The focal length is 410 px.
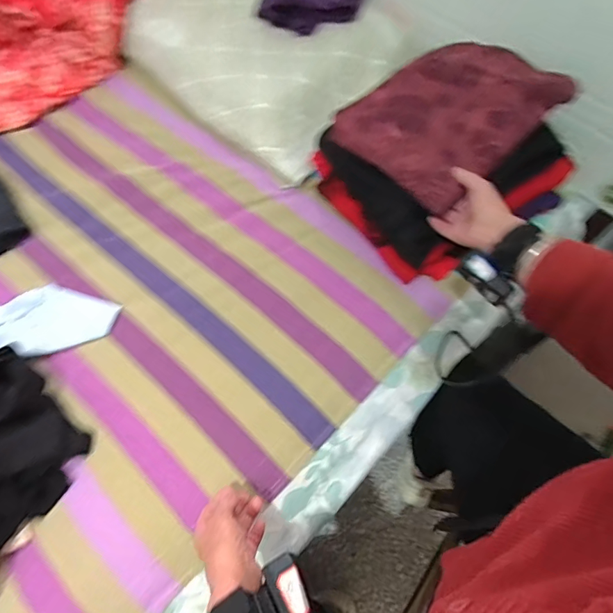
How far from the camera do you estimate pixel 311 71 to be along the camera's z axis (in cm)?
81.8

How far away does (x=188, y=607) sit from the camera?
49.6 centimetres

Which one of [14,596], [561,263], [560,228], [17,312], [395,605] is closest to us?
[561,263]

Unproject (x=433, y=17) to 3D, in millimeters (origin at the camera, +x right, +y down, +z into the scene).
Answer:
(238, -542, 777)

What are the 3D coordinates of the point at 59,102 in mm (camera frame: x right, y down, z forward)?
(-508, -420, 852)

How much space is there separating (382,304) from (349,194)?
0.193 m

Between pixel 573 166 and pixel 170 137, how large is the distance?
2.409 feet

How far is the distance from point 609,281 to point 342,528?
83.2 centimetres

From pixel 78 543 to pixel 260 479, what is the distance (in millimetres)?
231

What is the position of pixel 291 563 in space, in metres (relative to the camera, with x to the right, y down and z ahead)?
(-0.014, 0.239, 0.385)

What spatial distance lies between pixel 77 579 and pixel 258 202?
1.965ft

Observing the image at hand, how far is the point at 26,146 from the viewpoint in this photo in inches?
32.37

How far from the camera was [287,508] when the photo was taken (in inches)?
21.43

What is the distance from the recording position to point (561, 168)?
696mm

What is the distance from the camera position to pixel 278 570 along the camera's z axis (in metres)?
0.379

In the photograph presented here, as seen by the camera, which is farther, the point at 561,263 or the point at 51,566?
the point at 51,566

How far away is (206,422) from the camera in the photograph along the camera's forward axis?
1.888ft

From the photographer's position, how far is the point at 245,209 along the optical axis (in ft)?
2.345

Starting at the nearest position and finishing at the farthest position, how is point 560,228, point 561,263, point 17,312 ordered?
point 561,263 < point 17,312 < point 560,228

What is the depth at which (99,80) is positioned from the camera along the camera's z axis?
915mm

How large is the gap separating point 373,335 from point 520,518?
33.7 cm

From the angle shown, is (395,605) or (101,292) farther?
(395,605)

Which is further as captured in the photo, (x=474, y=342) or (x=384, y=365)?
(x=474, y=342)
